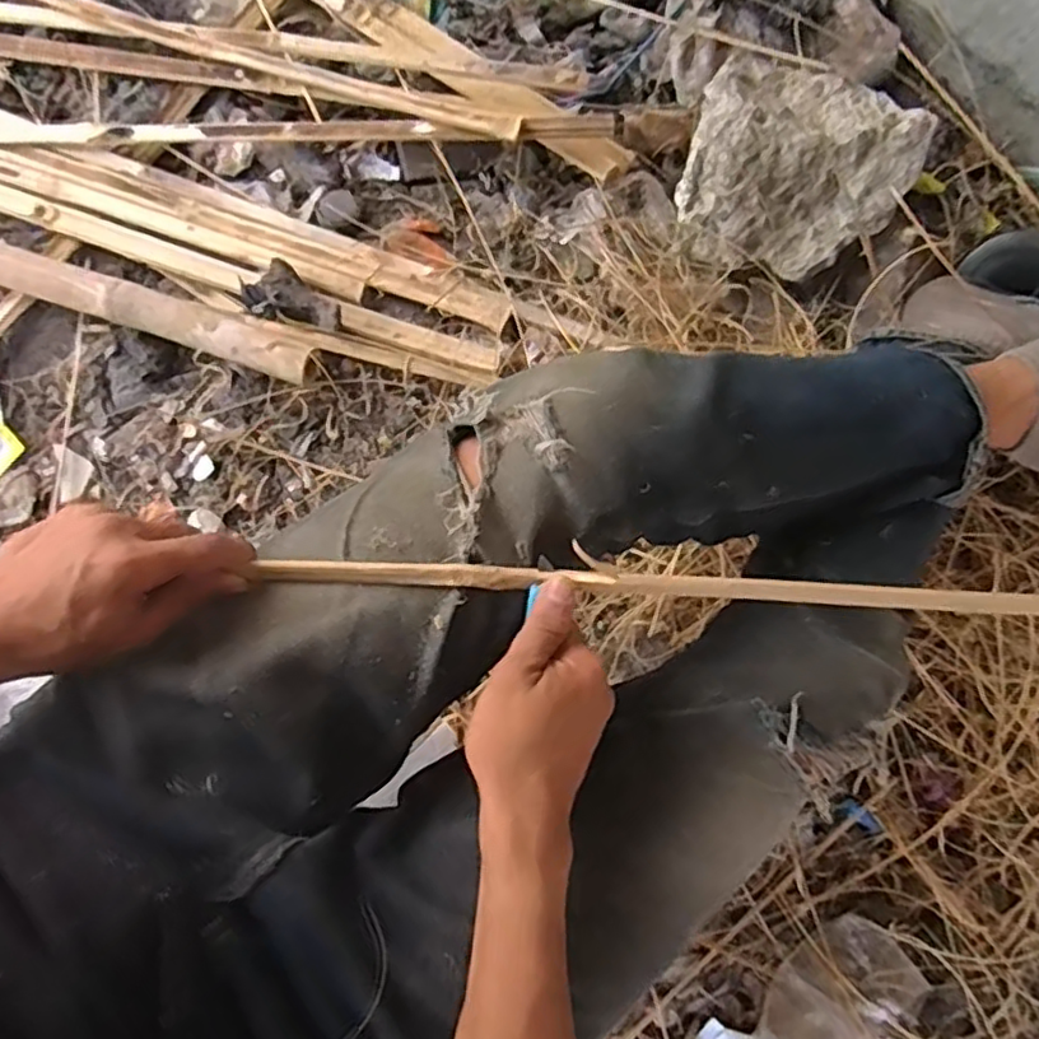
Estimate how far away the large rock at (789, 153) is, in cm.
76.4
